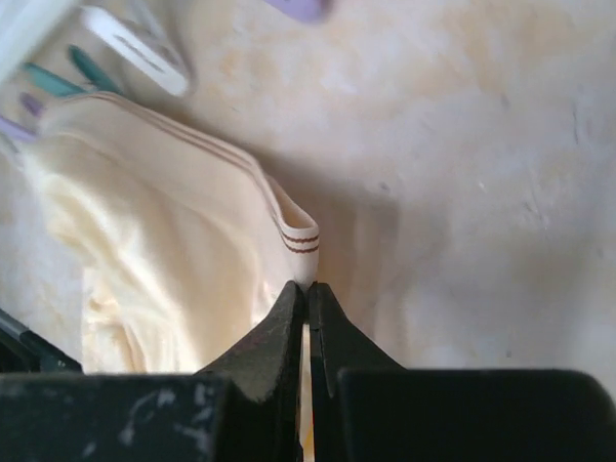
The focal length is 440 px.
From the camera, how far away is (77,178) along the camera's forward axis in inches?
8.83

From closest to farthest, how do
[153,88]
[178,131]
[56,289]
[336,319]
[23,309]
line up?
[336,319] < [178,131] < [153,88] < [56,289] < [23,309]

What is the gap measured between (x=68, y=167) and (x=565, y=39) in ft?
0.730

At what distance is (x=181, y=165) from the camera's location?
0.220 metres

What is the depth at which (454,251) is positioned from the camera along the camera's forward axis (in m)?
0.150

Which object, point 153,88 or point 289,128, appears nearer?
point 289,128

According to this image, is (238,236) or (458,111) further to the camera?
(238,236)

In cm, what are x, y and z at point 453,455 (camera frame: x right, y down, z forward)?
(1.0, 1.6, 3.0)

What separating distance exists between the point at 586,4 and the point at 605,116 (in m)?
0.032

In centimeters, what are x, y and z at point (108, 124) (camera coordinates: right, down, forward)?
(-10.5, -5.6, 23.6)

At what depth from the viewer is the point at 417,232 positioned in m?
0.159

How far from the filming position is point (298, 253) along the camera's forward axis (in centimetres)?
16.6

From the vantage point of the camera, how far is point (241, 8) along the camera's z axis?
20.6 cm

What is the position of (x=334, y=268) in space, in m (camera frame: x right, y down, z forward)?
(0.011, 0.016, 0.183)

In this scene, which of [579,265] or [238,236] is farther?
[238,236]

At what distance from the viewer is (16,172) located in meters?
0.392

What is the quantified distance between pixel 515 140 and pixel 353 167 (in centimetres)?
6.1

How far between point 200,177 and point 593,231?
16.5cm

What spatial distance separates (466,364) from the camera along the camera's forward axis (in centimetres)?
15.1

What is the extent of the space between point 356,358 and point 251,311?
136mm

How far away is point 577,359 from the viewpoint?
129mm

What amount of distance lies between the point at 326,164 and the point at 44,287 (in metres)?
0.306

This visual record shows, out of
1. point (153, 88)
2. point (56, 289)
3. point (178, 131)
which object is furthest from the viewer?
point (56, 289)
